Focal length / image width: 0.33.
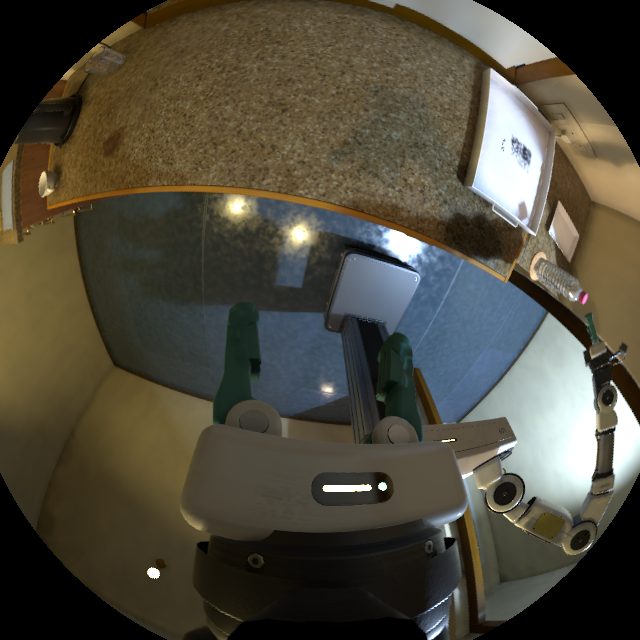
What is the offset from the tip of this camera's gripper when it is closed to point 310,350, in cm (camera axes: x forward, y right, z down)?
(141.7, -7.1, 21.4)

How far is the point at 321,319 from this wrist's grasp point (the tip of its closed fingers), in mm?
1268

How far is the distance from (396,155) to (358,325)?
803 mm

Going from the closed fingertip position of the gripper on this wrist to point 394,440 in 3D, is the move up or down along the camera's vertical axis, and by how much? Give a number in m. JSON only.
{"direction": "down", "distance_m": 0.035}

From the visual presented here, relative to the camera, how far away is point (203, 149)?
269 mm

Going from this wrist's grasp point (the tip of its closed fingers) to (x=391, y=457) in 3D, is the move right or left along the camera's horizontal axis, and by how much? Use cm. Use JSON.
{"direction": "right", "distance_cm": 1.6}

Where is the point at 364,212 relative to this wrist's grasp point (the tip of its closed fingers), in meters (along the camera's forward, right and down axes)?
(0.231, 0.080, -0.205)

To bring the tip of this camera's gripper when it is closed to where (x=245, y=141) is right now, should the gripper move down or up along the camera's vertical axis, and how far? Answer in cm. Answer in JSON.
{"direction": "up", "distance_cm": 32.5}

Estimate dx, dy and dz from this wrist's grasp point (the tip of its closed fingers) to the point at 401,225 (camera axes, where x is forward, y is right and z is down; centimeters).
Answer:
(24.1, 15.5, -18.9)

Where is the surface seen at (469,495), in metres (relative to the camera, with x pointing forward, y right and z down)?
(1.408, 1.703, 1.999)

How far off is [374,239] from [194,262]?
3.593ft

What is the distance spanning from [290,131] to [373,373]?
0.77 meters

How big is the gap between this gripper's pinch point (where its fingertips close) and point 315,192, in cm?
31.3

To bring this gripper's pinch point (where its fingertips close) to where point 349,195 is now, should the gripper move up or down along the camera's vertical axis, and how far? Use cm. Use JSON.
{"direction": "up", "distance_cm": 22.9}

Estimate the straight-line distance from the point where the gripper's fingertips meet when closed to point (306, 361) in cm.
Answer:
151.5

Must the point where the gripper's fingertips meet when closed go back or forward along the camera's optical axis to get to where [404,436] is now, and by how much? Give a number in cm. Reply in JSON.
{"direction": "back", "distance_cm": 5.8}

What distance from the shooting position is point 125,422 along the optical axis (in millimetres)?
1309

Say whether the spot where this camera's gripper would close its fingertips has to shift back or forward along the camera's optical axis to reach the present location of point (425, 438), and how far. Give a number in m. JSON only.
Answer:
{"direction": "forward", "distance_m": 0.163}

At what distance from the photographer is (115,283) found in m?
1.19

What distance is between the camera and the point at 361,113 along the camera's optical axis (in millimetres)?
243
